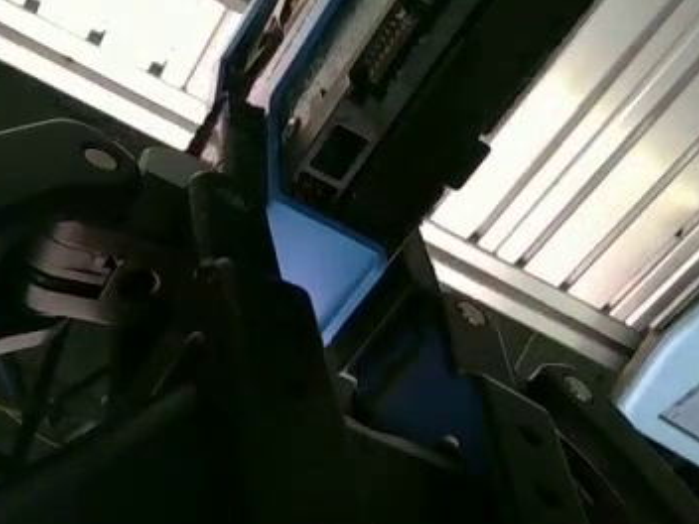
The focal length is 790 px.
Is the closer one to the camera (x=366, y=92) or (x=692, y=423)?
(x=366, y=92)

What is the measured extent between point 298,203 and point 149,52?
36.7cm

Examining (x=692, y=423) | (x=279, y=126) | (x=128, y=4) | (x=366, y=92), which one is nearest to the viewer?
(x=366, y=92)

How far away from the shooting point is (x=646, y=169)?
0.529 metres

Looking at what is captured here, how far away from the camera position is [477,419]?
0.345 ft

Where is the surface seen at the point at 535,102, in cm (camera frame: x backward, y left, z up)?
(-49.5, -11.3, 9.8)

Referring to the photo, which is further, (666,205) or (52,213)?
(666,205)

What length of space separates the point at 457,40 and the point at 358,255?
0.117 ft

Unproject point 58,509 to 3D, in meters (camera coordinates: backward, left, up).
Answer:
(-0.066, 0.025, -0.021)

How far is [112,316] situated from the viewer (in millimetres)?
111

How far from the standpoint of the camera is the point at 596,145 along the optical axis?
51.6cm

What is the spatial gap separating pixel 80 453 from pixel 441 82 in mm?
74

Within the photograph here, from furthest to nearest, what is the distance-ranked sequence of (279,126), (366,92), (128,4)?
(128,4)
(279,126)
(366,92)

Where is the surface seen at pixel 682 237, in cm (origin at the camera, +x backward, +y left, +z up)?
(-56.3, -22.5, 1.8)

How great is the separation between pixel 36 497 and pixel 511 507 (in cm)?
5.0

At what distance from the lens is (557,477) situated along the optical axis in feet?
0.320

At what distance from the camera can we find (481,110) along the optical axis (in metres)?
0.119

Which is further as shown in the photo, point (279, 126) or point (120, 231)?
point (279, 126)

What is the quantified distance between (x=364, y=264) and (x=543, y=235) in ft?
1.461

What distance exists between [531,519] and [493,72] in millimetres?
62

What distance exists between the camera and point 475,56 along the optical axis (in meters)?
0.115

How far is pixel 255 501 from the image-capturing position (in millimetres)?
69

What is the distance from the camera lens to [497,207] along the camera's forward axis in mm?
537
